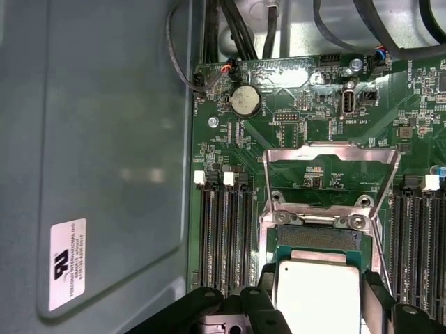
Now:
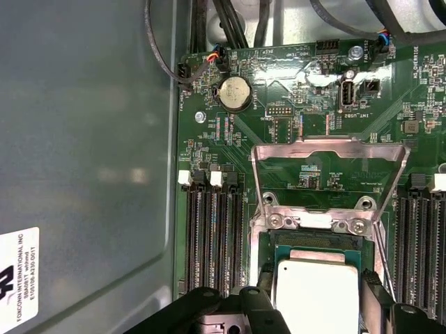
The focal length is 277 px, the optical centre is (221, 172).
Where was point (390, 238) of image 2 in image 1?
[386, 233]
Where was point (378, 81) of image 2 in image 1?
[375, 91]
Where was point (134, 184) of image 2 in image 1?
[153, 183]
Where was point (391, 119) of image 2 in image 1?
[388, 125]
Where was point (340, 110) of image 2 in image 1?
[341, 117]
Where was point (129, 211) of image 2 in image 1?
[151, 207]
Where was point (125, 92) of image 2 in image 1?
[149, 100]
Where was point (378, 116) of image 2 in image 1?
[375, 122]
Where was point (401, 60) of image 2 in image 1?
[397, 71]
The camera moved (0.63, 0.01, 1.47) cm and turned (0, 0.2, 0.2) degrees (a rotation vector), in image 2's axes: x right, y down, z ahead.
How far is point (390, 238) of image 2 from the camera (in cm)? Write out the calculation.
Same point in image 1: (386, 233)
Lens distortion: small
Corrected for the turn = (386, 233) rotated by (0, -0.2, -0.2) degrees = (385, 232)
Shift in y = 232 - 238 = -6 px, too small to triangulate
Estimated depth ~ 14.0 cm
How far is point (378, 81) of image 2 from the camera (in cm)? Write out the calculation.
Same point in image 1: (375, 91)
Lens distortion: small
Corrected for the turn = (375, 91) rotated by (0, -0.2, -0.2) degrees = (373, 91)
Shift in y = 91 - 81 = 10 px
Pixels from centre = 91 - 172 = -81 px
Depth = (focal length * move down - pixels from centre * move ahead) / shift = (277 * 0.01 - (-81) * 1.47) / 10 = (2.77 - (-119.07)) / 10 = 121.84 / 10 = 12.2 cm
